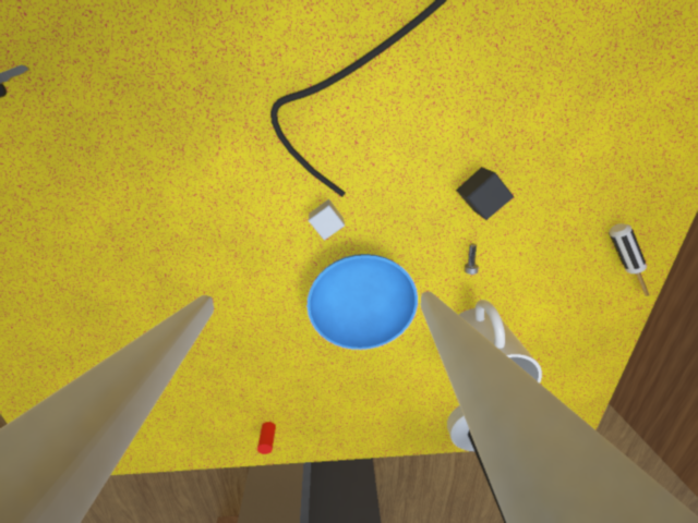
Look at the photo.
**Question:** How far to the left or right of where the gripper is pointing is the cube at x=484, y=193 (centimeters)? No need to be exact.
**Answer:** right by 14 cm

**Question:** What depth would a depth sensor at the camera report for the bolt at x=471, y=260 (centimeters)? No need to be exact.
**Answer:** 36 cm

**Question:** How far should the end effector advance along its axis to be level with the cylinder at x=266, y=438 (centimeters)? No need to be exact.
**Answer:** 21 cm

**Question:** How far forward until the jaws are level with the bowl at x=362, y=302 (centimeters)? No need to be exact.
**Answer:** 23 cm

